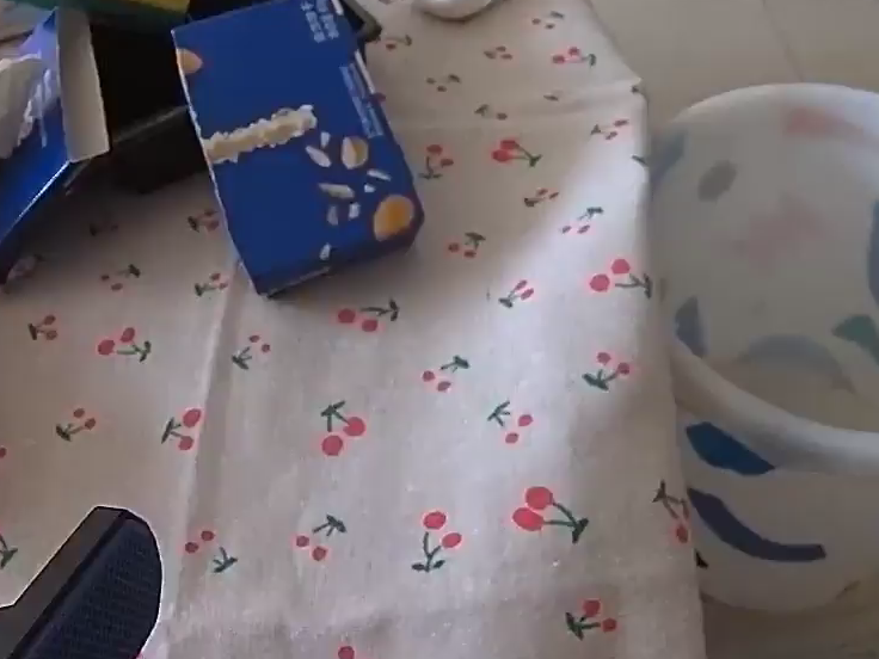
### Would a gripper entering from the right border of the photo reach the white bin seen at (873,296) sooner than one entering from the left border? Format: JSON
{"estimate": "yes"}

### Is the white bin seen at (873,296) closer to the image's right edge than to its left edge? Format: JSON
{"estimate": "yes"}

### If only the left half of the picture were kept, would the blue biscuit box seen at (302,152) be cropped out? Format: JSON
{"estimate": "no"}

